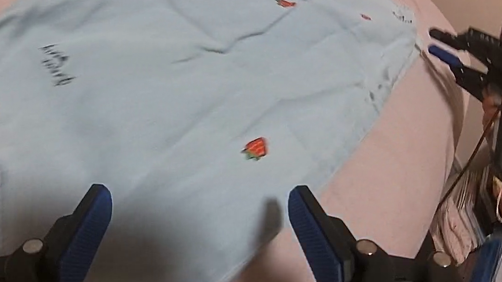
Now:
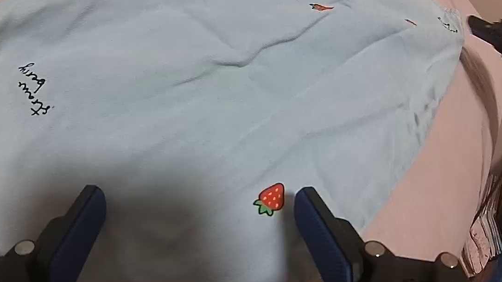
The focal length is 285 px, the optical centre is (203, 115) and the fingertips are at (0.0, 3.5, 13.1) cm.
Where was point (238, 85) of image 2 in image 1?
[221, 65]
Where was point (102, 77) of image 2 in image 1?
[113, 57]
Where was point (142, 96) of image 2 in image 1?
[146, 71]
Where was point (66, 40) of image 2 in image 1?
[82, 29]
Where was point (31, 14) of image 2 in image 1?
[52, 7]
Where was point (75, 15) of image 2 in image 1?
[88, 9]
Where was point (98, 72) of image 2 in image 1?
[110, 53]
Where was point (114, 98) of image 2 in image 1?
[124, 72]
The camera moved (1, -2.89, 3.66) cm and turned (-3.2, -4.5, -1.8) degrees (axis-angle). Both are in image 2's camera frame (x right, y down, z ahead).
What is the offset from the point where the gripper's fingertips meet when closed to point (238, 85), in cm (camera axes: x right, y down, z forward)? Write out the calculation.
Same point in image 1: (221, 65)
Lens distortion: small
Without the rotation = (221, 65) rotated by (3.2, 4.5, 1.8) degrees = (246, 49)
Disparity in y = 49 - 85 = -36 px
Pixels from centre = 49 - 115 = -66 px
Depth = (focal length * move down - pixels from centre * move ahead) / disparity = (285 * (-2.89) - (-66) * 3.66) / (-36) = (-823.65 - (-241.56)) / (-36) = -582.09 / (-36) = 16.2 cm
Right of the camera = (x - centre x) * depth / focal length = (238 - 203) * 16.2 / 285 = 2.0 cm
Down from the camera = (y - centre y) * depth / focal length = (85 - 115) * 16.2 / 285 = -1.7 cm
Offset = (right, down, depth) - fingertips = (2.0, -1.7, 16.2) - (0.0, 3.5, 13.1) = (2.0, -5.2, 3.1) cm
Between the fingers? no
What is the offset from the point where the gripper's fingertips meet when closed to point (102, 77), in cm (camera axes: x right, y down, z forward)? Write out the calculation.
Same point in image 1: (113, 57)
Lens distortion: small
Without the rotation = (113, 57) rotated by (3.2, 4.5, 1.8) degrees = (138, 39)
Disparity in y = 39 - 77 = -38 px
Pixels from centre = 39 - 115 = -76 px
Depth = (focal length * move down - pixels from centre * move ahead) / disparity = (285 * (-2.89) - (-76) * 3.66) / (-38) = (-823.65 - (-278.16)) / (-38) = -545.49 / (-38) = 14.4 cm
Right of the camera: about -5.4 cm
Down from the camera: about -2.0 cm
Offset = (right, down, depth) - fingertips = (-5.4, -2.0, 14.4) - (0.0, 3.5, 13.1) = (-5.4, -5.5, 1.3) cm
Between the fingers? no
